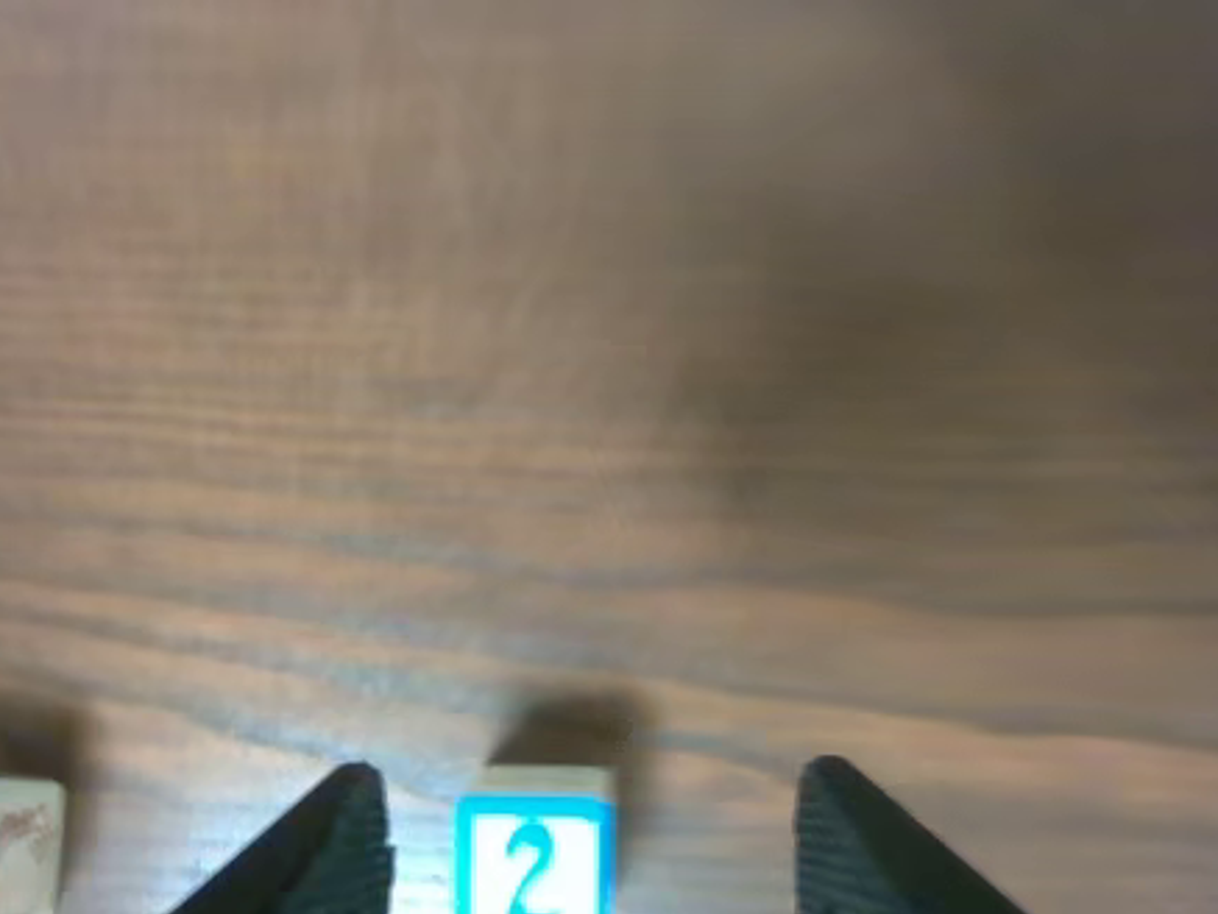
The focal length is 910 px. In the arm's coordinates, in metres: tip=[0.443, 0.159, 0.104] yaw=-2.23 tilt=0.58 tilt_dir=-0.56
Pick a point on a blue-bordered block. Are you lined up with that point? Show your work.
Blue-bordered block: at (536, 817)
Going straight down, the gripper lands at: (612, 725)
Error right in the image: about -0.014 m
Error up in the image: about -0.015 m
Image right, in the arm's axes = (cos(yaw), sin(yaw)) = (cos(-2.23), sin(-2.23)) = (-0.612, -0.790)
Image up, in the arm's axes = (-sin(yaw), cos(yaw)) = (0.790, -0.612)
Move = error right * image right + error up * image up = -0.014 * (-0.612, -0.790) + (-0.015) * (0.790, -0.612) = (-0.003, 0.020) m
New position = tip + move = (0.443, 0.159) + (-0.003, 0.020) = (0.440, 0.179) m
Length of the move = sqrt((-0.003)^2 + 0.020^2) = 0.02022 m
Lined up (within 0.02 m)? 0.02022 >= 0.02, so no
